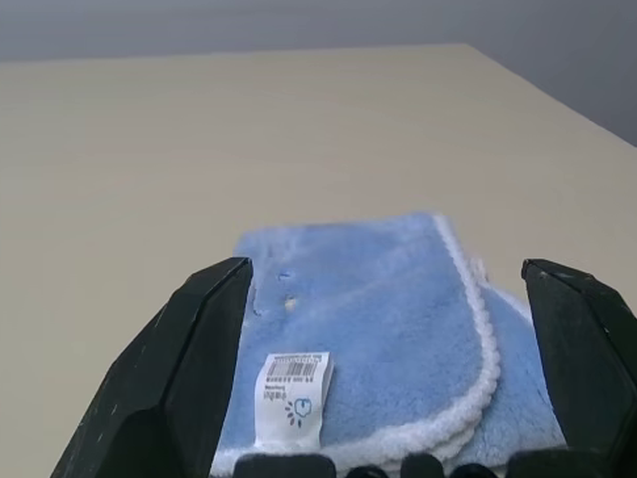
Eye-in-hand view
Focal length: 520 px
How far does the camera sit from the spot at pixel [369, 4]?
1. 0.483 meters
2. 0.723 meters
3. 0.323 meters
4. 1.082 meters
4
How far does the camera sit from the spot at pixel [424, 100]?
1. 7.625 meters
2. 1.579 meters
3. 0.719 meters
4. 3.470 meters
3
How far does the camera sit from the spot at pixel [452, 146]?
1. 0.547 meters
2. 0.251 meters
1
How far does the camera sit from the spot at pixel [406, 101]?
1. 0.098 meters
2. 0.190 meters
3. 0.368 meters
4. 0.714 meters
4
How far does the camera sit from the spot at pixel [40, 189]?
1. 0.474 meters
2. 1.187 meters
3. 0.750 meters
1
